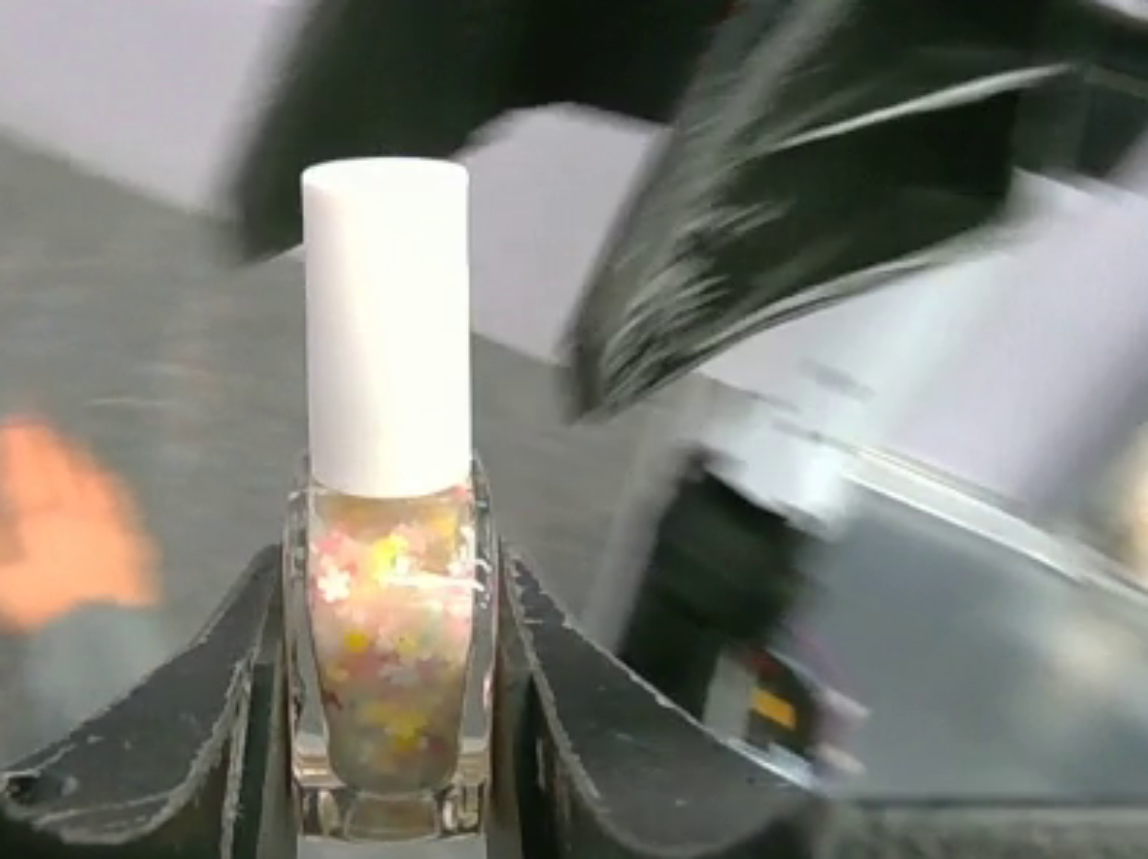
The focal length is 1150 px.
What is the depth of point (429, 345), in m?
0.104
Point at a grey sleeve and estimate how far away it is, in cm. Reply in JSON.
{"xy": [94, 650], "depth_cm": 53.4}
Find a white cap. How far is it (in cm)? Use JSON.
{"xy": [386, 219], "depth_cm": 10.0}
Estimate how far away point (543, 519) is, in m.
0.716
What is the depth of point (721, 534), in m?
0.555
